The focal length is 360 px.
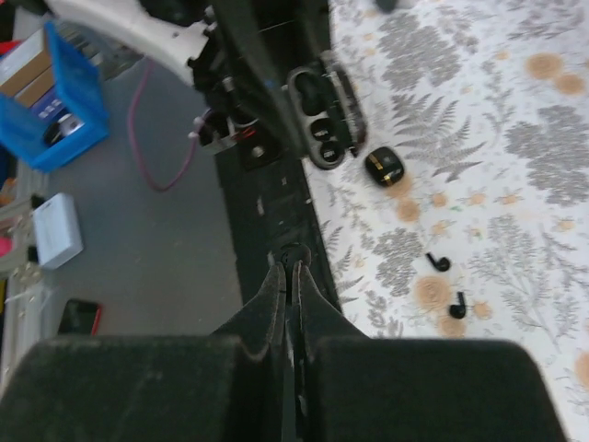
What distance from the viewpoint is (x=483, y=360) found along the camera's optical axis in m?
0.032

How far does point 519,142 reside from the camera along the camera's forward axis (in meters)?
0.440

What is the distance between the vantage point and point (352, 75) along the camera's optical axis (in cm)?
55.1

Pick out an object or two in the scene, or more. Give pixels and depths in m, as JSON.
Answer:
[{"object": "grey floor", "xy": [138, 249], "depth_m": 0.590}]

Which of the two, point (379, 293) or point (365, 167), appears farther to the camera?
point (365, 167)

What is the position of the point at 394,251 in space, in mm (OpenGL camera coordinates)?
(124, -33, -451)

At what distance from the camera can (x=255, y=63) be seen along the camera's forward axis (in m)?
0.227

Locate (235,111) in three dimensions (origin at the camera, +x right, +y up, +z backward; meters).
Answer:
(-0.087, 0.165, -0.526)

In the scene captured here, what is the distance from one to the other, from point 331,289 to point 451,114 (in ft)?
0.924

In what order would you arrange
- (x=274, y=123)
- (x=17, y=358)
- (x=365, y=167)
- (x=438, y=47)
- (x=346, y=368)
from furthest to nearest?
(x=17, y=358) > (x=438, y=47) > (x=365, y=167) > (x=274, y=123) > (x=346, y=368)

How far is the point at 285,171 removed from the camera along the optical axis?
1.774 feet

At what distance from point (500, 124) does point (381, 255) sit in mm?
224

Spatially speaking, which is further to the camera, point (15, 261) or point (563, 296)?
point (15, 261)

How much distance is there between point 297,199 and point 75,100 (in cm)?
44.4

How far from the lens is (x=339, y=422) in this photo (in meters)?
0.030

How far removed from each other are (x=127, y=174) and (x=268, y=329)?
0.651 meters

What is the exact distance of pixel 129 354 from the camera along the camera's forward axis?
3.3cm

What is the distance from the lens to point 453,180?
453mm
